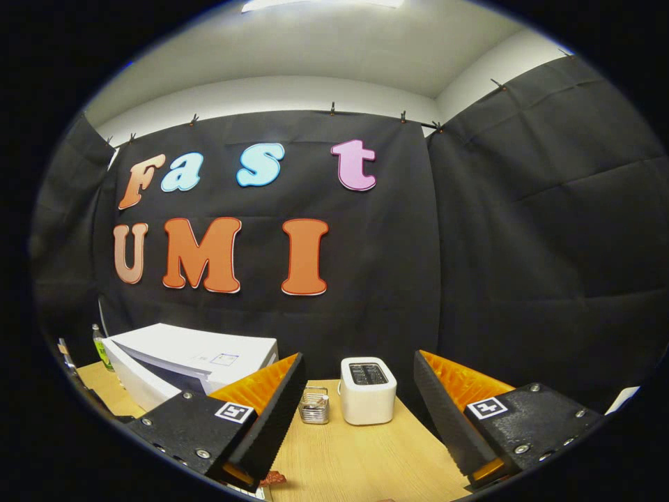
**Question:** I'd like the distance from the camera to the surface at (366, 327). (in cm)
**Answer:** around 73.3 cm

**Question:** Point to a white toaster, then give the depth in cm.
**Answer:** (367, 390), 37.0 cm

